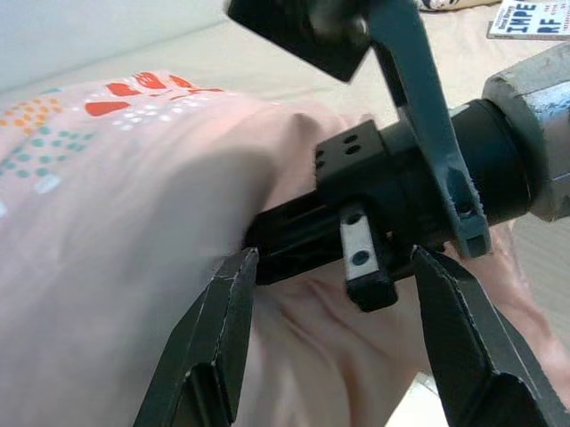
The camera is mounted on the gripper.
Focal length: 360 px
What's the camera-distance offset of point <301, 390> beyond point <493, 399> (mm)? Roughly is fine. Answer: 82mm
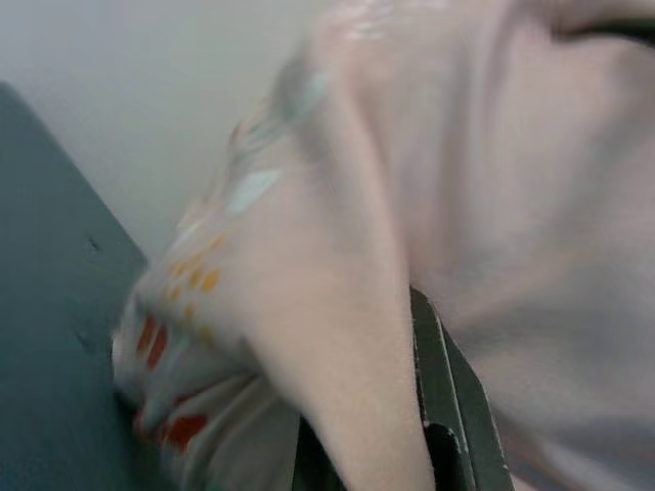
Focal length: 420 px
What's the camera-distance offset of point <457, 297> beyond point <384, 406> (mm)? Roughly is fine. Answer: 31mm
